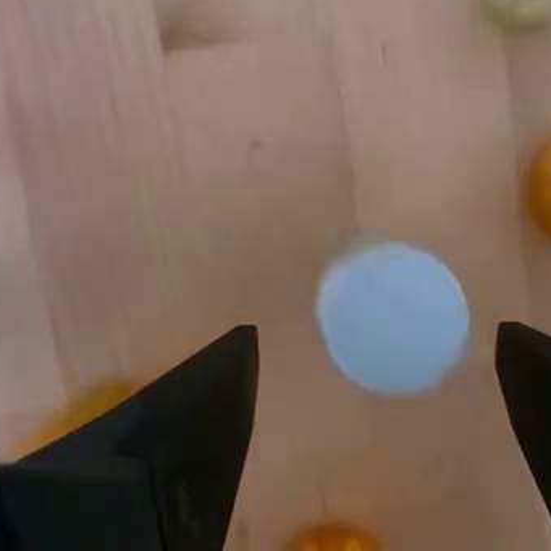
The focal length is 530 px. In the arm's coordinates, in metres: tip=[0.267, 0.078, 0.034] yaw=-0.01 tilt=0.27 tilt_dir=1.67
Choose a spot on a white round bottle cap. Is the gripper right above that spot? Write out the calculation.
White round bottle cap: at (390, 319)
Where the gripper would land: (384, 350)
Error right in the image ≈ 0.000 m
Error up in the image ≈ 0.011 m
Image right, in the arm's axes = (cos(yaw), sin(yaw)) = (cos(-0.01), sin(-0.01)) = (1.000, -0.010)
Image up, in the arm's axes = (-sin(yaw), cos(yaw)) = (0.010, 1.000)
Move = error right · image right + error up · image up = 0.000 · (1.000, -0.010) + 0.011 · (0.010, 1.000) = (0.000, 0.011) m
New position = tip + move = (0.267, 0.078) + (0.000, 0.011) = (0.267, 0.089) m
Distance to move = √(0.000² + 0.011²) = 0.011 m
Lined up (within 0.02 m)? 0.011 < 0.02, so yes
